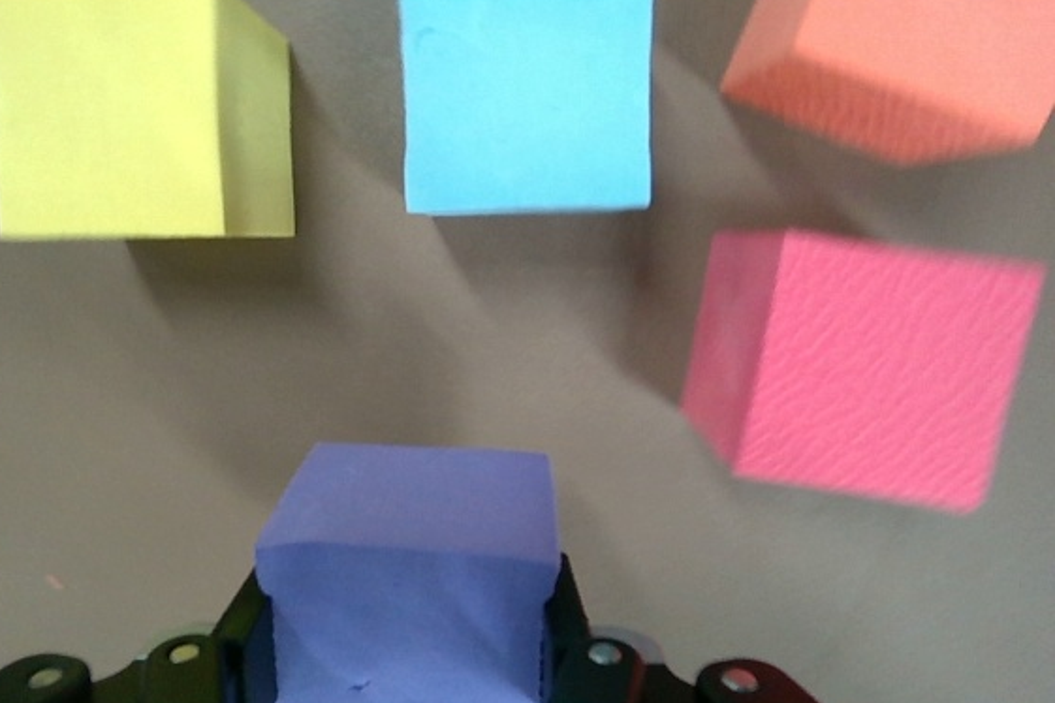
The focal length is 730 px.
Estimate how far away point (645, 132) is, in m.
0.17
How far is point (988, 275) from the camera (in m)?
0.17
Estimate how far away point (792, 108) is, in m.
0.21
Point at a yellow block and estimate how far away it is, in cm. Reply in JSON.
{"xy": [138, 93], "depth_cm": 17.6}
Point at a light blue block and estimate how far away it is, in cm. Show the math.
Pixel: (525, 36)
Opposite edges: (405, 77), (651, 72)
Size in the image = √((651 - 405)² + (77 - 72)²) = 246 px
True size ≈ 5.8 cm
Depth = focal length × true size / size in the image = 730 × 5.8 / 246 = 17.2 cm
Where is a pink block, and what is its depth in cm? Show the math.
Pixel: (856, 365)
Opposite edges: (837, 492), (879, 245)
Size in the image = √((879 - 837)² + (492 - 245)²) = 251 px
True size ≈ 6.0 cm
Depth = focal length × true size / size in the image = 730 × 6.0 / 251 = 17.5 cm
